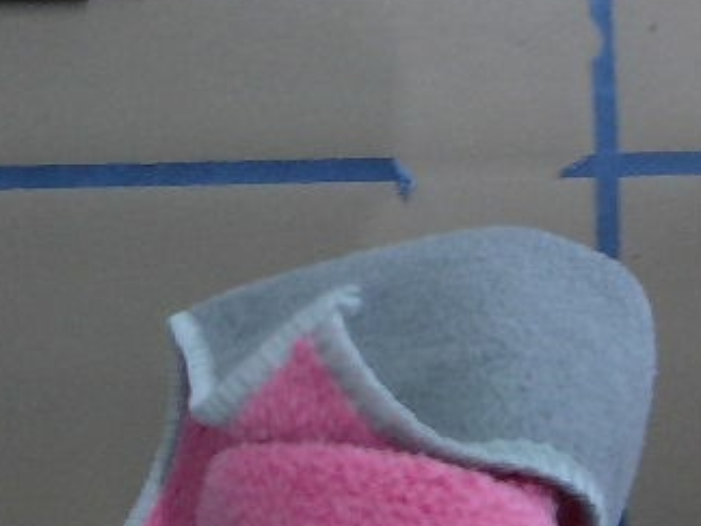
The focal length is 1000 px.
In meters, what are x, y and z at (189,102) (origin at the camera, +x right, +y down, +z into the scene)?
(-0.067, -0.067, 0.415)

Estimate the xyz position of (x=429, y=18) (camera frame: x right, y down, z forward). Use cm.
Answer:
(3.3, -10.3, 41.5)

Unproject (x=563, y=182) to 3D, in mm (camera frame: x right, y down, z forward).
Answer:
(89, -33, 414)

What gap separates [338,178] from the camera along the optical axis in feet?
1.359

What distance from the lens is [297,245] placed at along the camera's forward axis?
0.414 m

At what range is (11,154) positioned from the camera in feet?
1.361

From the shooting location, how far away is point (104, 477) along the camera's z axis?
16.29 inches

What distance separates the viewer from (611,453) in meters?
0.215

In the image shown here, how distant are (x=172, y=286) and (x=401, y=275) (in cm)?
20.5

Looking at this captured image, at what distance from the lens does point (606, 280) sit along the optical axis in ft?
0.790

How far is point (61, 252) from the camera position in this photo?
1.360 feet

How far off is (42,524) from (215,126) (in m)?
0.175

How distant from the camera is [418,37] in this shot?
41.5 centimetres

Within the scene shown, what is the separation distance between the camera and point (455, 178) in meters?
0.414

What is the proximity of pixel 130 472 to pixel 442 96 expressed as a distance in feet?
0.657

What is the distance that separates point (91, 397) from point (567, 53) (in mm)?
243

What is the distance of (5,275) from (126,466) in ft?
0.303

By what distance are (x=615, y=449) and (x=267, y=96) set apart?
0.800 ft
